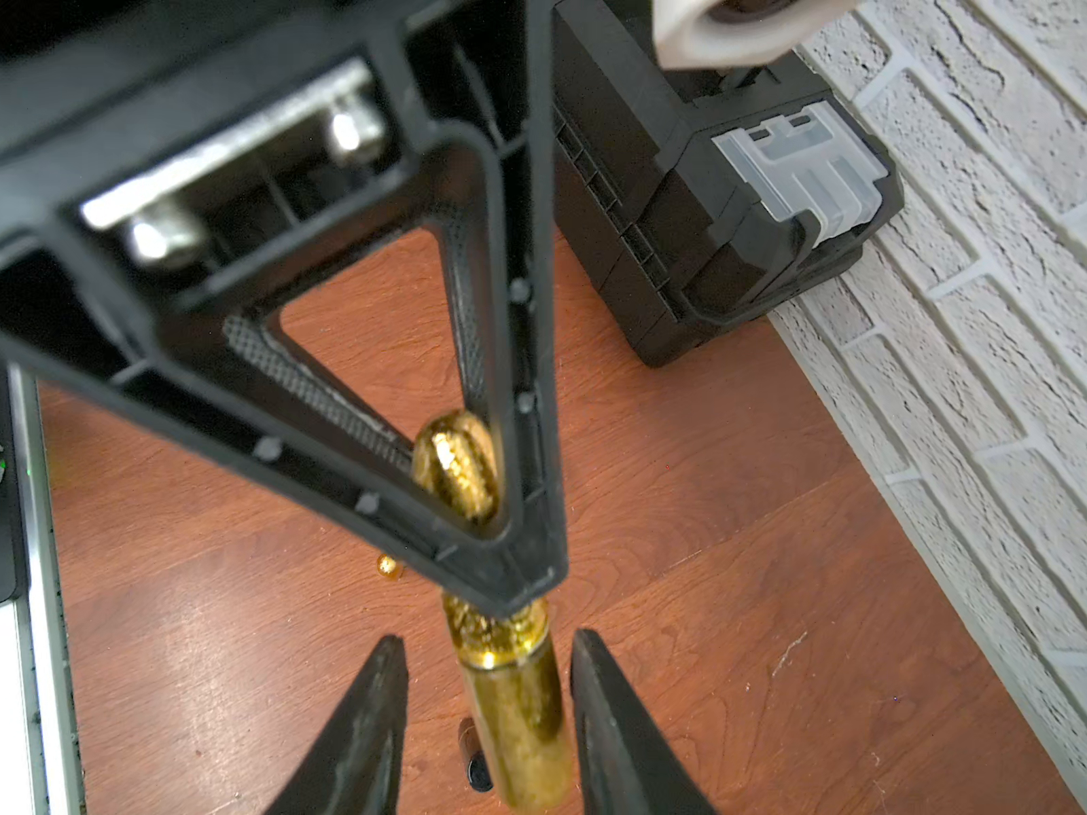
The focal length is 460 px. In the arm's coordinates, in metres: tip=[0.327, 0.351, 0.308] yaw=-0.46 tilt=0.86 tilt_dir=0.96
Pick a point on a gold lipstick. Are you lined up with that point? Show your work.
Gold lipstick: at (514, 720)
Going straight down, the gripper lands at: (501, 663)
Gap right in the picture ≈ 0.002 m
Gap up in the picture ≈ -0.008 m
Picture right, in the arm's axes = (cos(yaw), sin(yaw)) = (cos(-0.46), sin(-0.46)) = (0.896, -0.444)
Picture up, in the arm's axes = (-sin(yaw), cos(yaw)) = (0.444, 0.896)
Move = gap right × picture right + gap up × picture up = 0.002 × (0.896, -0.444) + (-0.008) × (0.444, 0.896) = (-0.002, -0.008) m
Target = tip + move = (0.327, 0.351) + (-0.002, -0.008) = (0.325, 0.343) m
Length of the move = √((-0.002)² + (-0.008)²) = 0.008 m
Lined up (within 0.02 m)? 0.008 < 0.02, so yes
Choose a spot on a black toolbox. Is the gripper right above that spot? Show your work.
Black toolbox: at (677, 211)
Going straight down, the gripper lands at: (501, 663)
Gap right in the picture ≈ 0.166 m
Gap up in the picture ≈ 0.278 m
Picture right, in the arm's axes = (cos(yaw), sin(yaw)) = (cos(-0.46), sin(-0.46)) = (0.896, -0.444)
Picture up, in the arm's axes = (-sin(yaw), cos(yaw)) = (0.444, 0.896)
Move = gap right × picture right + gap up × picture up = 0.166 × (0.896, -0.444) + 0.278 × (0.444, 0.896) = (0.272, 0.175) m
Target = tip + move = (0.327, 0.351) + (0.272, 0.175) = (0.599, 0.526) m
Length of the move = √(0.272² + 0.175²) = 0.323 m
Lined up (within 0.02 m)? 0.323 ≥ 0.02, so no
